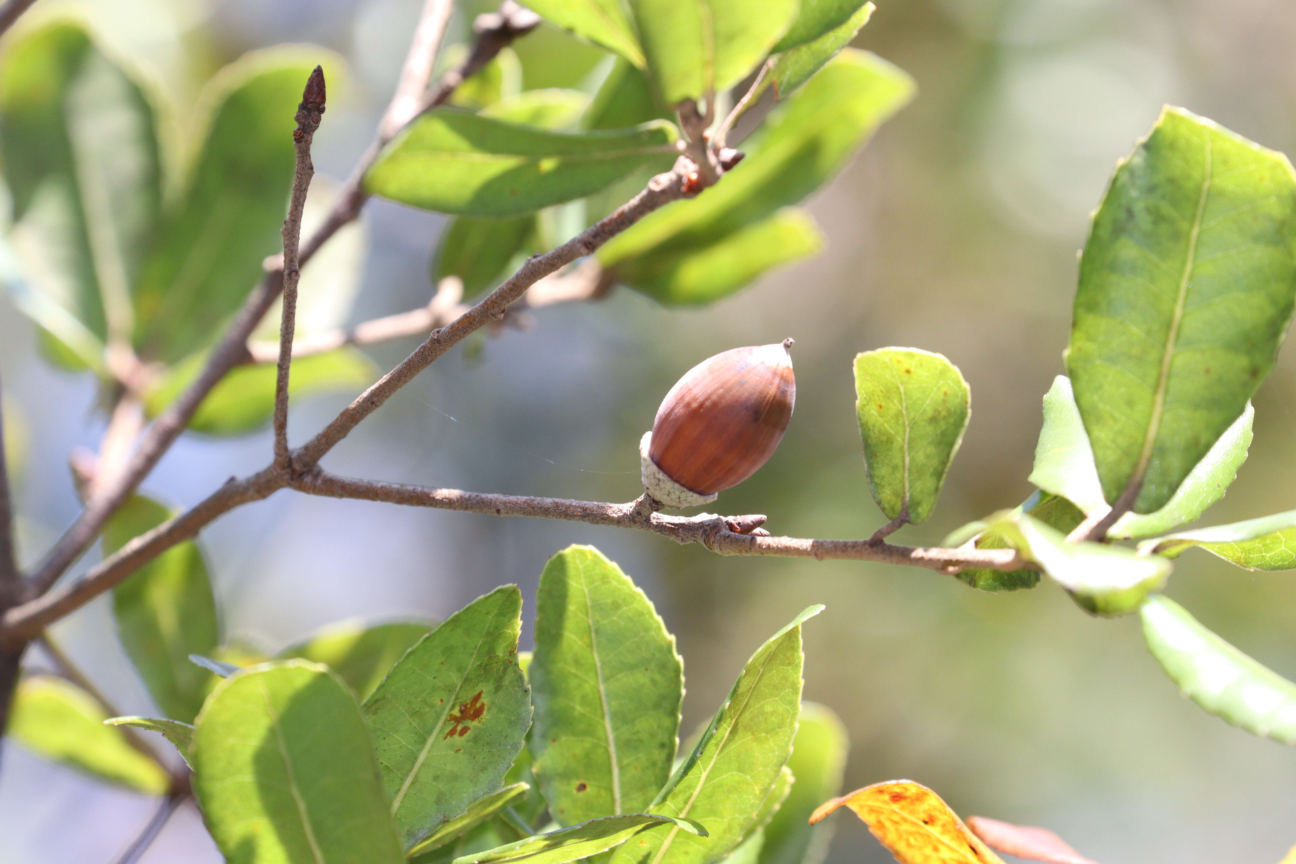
The estimated length of the acorn seen at (718, 424) is 2.1 cm.
For the acorn seen at (718, 424), the width is 1.2 cm.
